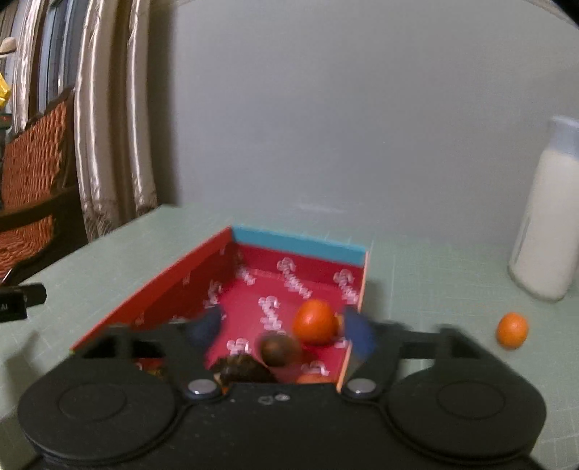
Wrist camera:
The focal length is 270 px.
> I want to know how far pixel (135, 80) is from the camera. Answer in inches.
17.4 in
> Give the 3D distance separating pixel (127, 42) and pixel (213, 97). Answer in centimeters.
27.6 cm
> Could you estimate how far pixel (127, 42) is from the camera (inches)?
15.5 in
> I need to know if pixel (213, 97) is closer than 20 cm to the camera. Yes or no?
no
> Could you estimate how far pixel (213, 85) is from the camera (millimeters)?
469 mm
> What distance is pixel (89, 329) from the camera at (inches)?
8.4 in
